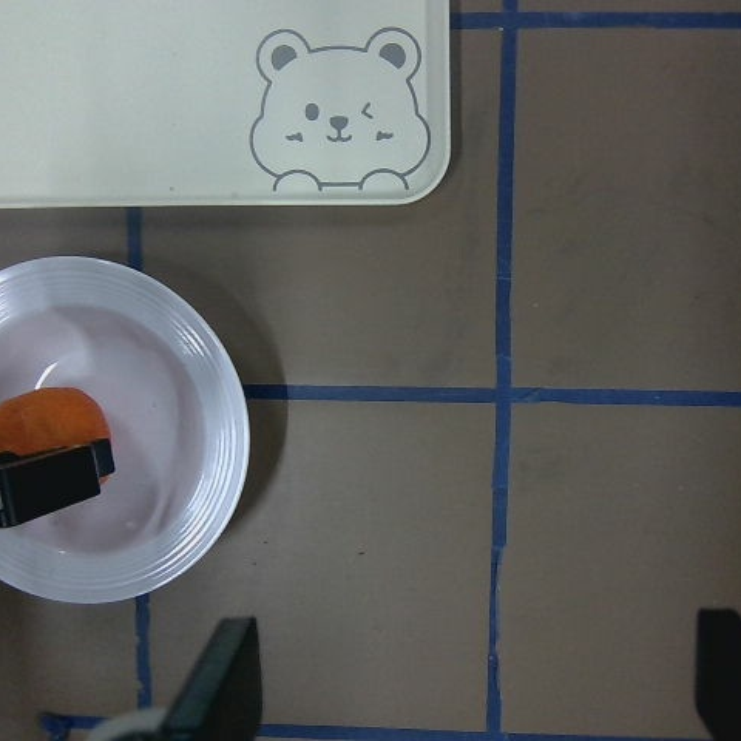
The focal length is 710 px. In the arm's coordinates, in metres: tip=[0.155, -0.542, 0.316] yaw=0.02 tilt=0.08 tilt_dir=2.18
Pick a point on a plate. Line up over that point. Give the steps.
Plate: at (88, 324)
Spot straight below the gripper: (462, 445)
Offset right in the picture ~ -0.239 m
Offset up in the picture ~ 0.085 m
Picture right, in the arm's axes = (cos(yaw), sin(yaw)) = (cos(0.02), sin(0.02)) = (1.000, 0.020)
Picture up, in the arm's axes = (-sin(yaw), cos(yaw)) = (-0.020, 1.000)
Move = offset right * picture right + offset up * picture up = -0.239 * (1.000, 0.020) + 0.085 * (-0.020, 1.000) = (-0.241, 0.080) m
New position = tip + move = (0.155, -0.542) + (-0.241, 0.080) = (-0.086, -0.462) m
Distance to move = sqrt((-0.241)**2 + 0.080**2) = 0.254 m
Lined up to begin with (within 0.02 m)? 0.254 >= 0.02, so no
